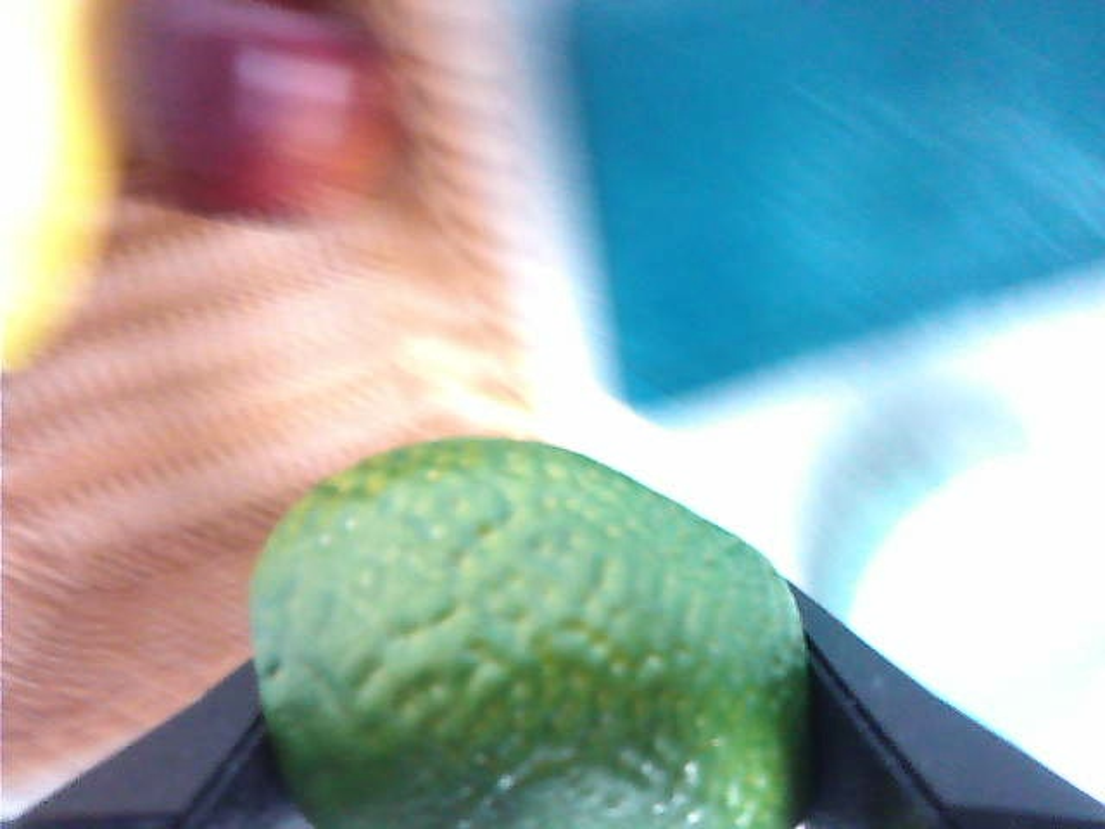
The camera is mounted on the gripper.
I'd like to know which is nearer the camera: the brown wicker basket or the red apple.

The red apple

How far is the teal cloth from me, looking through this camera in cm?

28.0 centimeters

